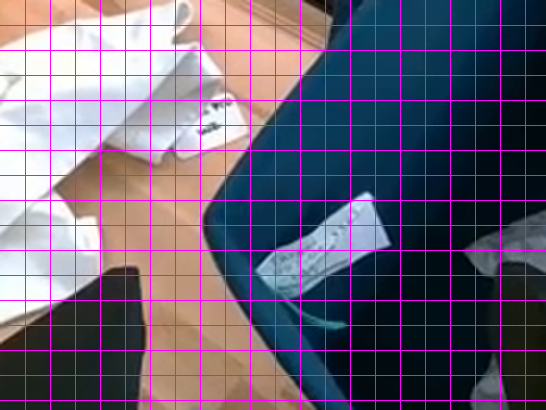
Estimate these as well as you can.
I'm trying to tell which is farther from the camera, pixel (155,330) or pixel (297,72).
Pixel (297,72)
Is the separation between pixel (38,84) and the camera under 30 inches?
Yep
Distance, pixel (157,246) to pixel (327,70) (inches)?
11.1 inches
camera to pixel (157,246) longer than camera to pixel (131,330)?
Yep
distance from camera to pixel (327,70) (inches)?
9.2 inches
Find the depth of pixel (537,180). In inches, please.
18.8 inches
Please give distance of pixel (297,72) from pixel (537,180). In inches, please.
6.9 inches
